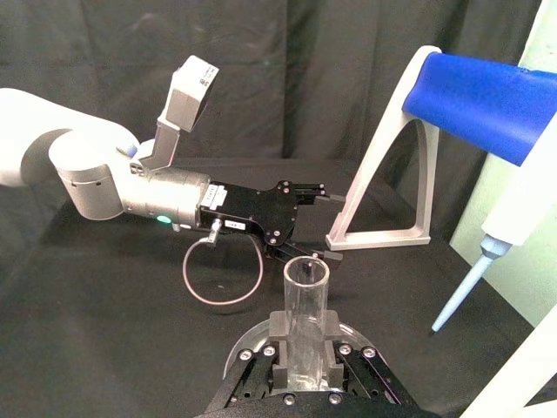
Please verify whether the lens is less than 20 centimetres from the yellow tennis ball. not in view
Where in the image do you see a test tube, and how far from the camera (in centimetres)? (305, 319), 14 centimetres
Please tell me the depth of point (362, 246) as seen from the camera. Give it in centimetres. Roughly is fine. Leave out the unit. 51
